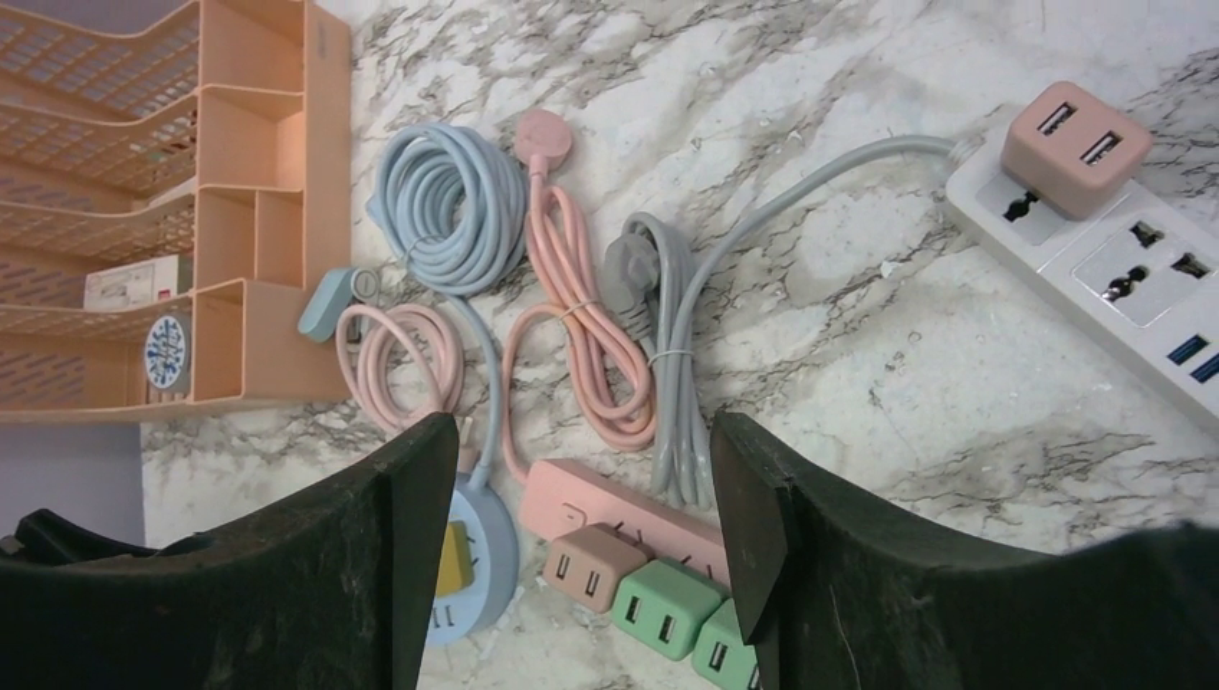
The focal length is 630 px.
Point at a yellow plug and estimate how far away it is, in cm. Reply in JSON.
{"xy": [454, 578], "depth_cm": 37.5}
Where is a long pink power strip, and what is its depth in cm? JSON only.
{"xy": [572, 499], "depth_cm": 35.9}
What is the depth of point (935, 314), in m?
0.303
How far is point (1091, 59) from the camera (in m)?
0.281
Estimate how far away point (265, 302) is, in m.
0.437
